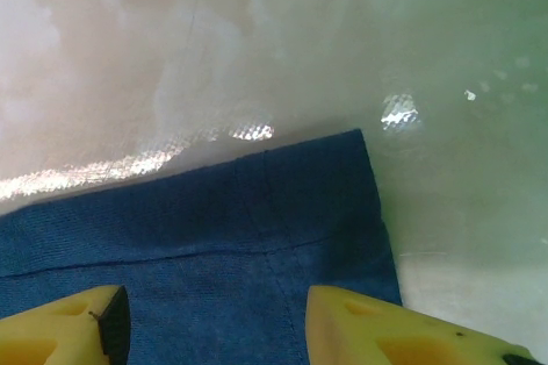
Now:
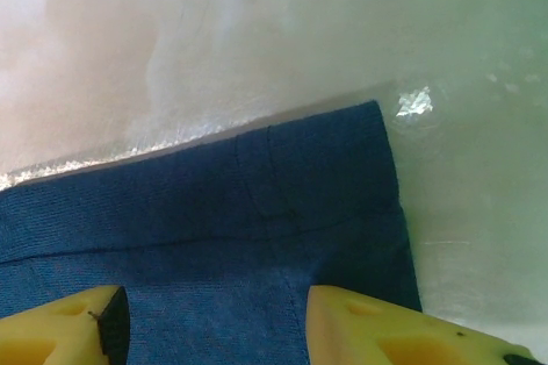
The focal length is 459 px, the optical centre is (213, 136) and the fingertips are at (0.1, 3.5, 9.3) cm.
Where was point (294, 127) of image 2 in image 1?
[288, 152]
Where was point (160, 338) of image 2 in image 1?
[167, 343]
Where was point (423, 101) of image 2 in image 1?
[404, 125]
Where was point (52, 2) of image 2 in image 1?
[67, 37]
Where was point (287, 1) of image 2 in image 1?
[280, 38]
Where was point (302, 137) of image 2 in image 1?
[295, 162]
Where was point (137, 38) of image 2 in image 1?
[145, 70]
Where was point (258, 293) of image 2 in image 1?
[256, 301]
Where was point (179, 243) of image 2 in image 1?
[184, 257]
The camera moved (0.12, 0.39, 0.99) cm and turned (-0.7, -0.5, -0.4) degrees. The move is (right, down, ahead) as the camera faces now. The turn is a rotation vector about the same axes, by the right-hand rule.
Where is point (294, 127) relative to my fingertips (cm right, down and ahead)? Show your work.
Match in image 1: (288, 152)
Lens distortion: small
Without the rotation = (288, 152) rotated by (0.7, 0.5, 0.4) degrees = (292, 147)
Shift in y = 147 - 127 = 20 px
Pixels from centre = 147 - 136 = 11 px
Depth = (focal length · move down - pixels from centre · move ahead) / shift = (459 · 0.39 - 11 · 0.99) / 20 = (179.01 - 10.89) / 20 = 168.12 / 20 = 8.4 cm
Right of the camera = (x - centre x) · depth / focal length = (294 - 213) · 8.4 / 459 = 1.5 cm
Down from the camera = (y - centre y) · depth / focal length = (127 - 136) · 8.4 / 459 = -0.2 cm
Offset = (right, down, depth) - fingertips = (1.5, -0.2, 8.4) - (0.1, 3.5, 9.3) = (1.4, -3.7, -0.9) cm
Between the fingers? no
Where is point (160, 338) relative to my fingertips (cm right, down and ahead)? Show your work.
Match in image 1: (167, 343)
Lens distortion: small
Without the rotation = (167, 343) rotated by (0.7, 0.5, 0.4) degrees = (170, 336)
Shift in x = 170 - 160 = 10 px
Pixels from centre = 170 - 213 = -43 px
Depth = (focal length · move right - pixels from centre · move ahead) / shift = (459 · 0.12 - (-43) · 0.99) / 10 = (55.08 - (-42.57)) / 10 = 97.65 / 10 = 9.8 cm
Right of the camera = (x - centre x) · depth / focal length = (160 - 213) · 9.8 / 459 = -1.1 cm
Down from the camera = (y - centre y) · depth / focal length = (338 - 136) · 9.8 / 459 = 4.3 cm
Offset = (right, down, depth) - fingertips = (-1.1, 4.3, 9.8) - (0.1, 3.5, 9.3) = (-1.2, 0.8, 0.5) cm
Between the fingers? yes
